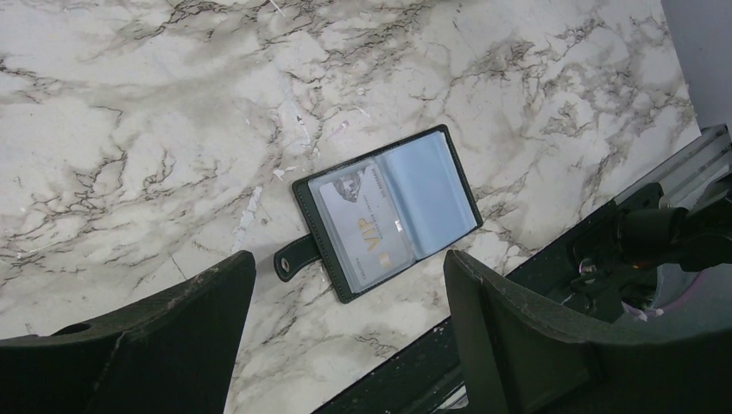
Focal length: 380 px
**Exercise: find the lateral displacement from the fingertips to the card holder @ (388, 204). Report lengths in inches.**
Right: 0.9 in.

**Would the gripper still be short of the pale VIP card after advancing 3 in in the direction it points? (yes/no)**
Yes.

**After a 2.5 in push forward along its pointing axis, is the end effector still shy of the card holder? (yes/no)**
Yes.

